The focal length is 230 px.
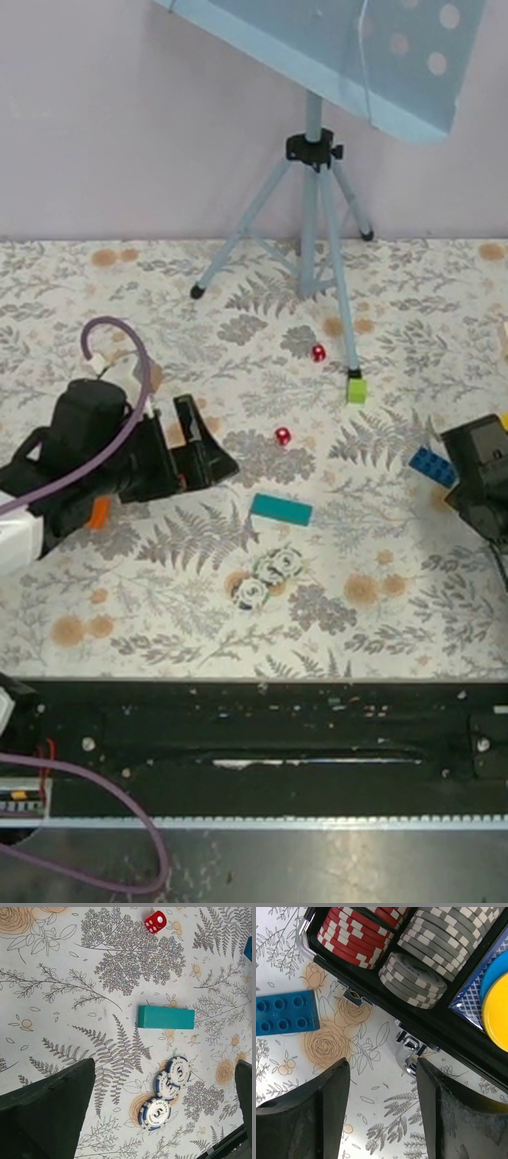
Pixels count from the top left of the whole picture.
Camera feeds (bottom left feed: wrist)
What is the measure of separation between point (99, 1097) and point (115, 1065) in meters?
0.037

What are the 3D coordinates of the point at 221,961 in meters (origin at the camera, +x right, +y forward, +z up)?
(0.139, 0.322, 0.105)

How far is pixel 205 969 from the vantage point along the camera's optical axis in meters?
0.309

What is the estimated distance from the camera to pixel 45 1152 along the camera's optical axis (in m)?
0.096

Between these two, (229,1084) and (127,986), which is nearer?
(127,986)

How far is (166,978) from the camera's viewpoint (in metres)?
0.282

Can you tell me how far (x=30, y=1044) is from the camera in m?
0.224

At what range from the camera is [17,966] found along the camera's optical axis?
0.706ft

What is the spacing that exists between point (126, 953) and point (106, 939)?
2.4cm

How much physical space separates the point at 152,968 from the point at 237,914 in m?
0.180

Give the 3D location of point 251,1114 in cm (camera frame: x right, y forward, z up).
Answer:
(6.3, 10.8, -4.1)

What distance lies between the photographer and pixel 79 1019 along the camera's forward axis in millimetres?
241

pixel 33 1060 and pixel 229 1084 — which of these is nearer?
pixel 33 1060

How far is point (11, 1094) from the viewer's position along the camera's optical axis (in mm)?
97

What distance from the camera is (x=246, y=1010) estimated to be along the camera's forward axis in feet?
1.171

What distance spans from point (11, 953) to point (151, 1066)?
0.589 feet

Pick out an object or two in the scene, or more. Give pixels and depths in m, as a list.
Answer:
- red die (155, 922): 0.252 m
- teal brick (165, 1017): 0.271 m

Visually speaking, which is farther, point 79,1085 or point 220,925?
point 220,925
